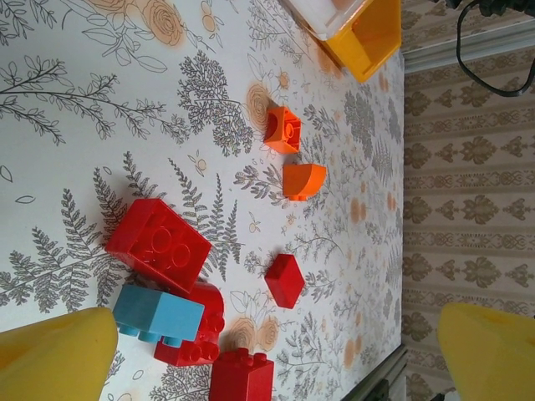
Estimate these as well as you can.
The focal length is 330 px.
**Question:** What distance along the pointing axis separates the jaws from the light blue lego? Reply in plain English.
**Answer:** For the fingertips to be even with the light blue lego, the arm must advance 4.5 cm.

**Question:** how far do the fingers have to go forward to get to the larger red block near 242,376
Reply in plain English.
**Answer:** Projected onto the approach axis, the distance from the fingertips to the larger red block near 242,376 comes to 7.1 cm.

**Question:** Say whether I should move up or down, in my camera's view, to point at the larger red block near 242,376. Reply in plain English.
**Answer:** The gripper, to aim squarely at the larger red block near 242,376, must move in the image down.

**Question:** Please report the left/right offset of the larger red block near 242,376 from the gripper. Reply in plain English.
**Answer:** The left/right gap between the gripper fingers and the larger red block near 242,376 measures 2.0 cm left.

**Question:** Which way is the light blue lego from the gripper, left or right? Reply in plain English.
**Answer:** With respect to the fingers, the light blue lego is located on the left.

